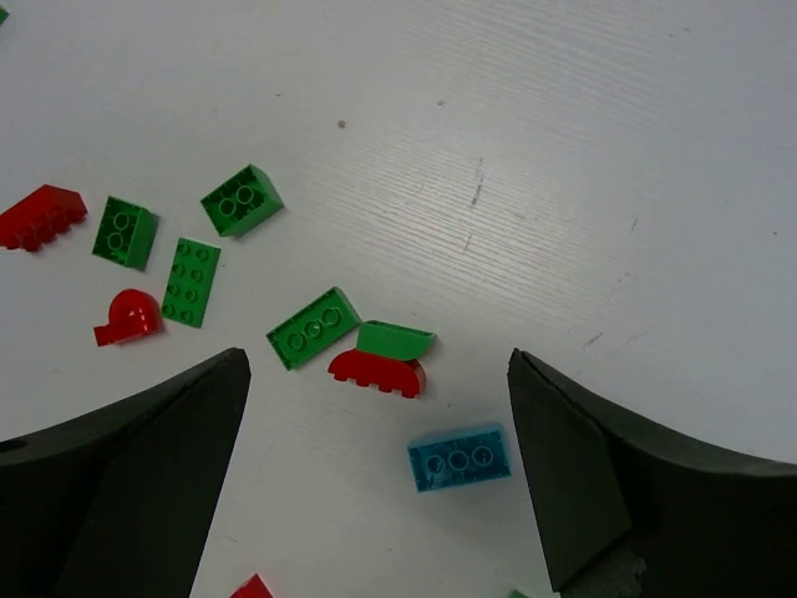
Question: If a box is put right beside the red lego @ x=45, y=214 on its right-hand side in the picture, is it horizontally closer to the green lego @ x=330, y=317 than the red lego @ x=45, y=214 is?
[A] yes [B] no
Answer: A

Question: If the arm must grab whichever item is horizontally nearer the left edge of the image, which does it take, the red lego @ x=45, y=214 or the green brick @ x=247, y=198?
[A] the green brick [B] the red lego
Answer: B

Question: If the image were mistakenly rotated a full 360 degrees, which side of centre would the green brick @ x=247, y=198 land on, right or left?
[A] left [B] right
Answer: A

